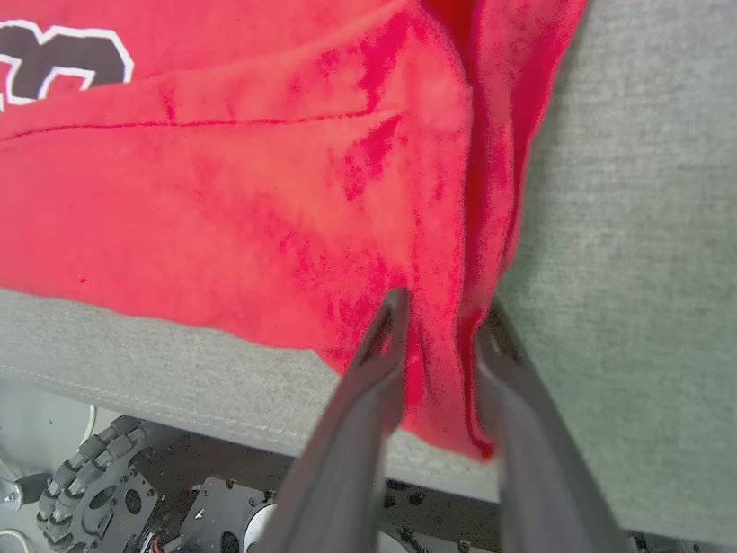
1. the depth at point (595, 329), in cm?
9 cm, roughly.
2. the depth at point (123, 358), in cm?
18 cm, roughly.
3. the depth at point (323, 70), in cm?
11 cm, roughly.
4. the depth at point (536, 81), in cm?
9 cm, roughly.
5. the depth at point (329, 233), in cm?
12 cm, roughly.
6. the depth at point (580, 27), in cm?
9 cm, roughly.
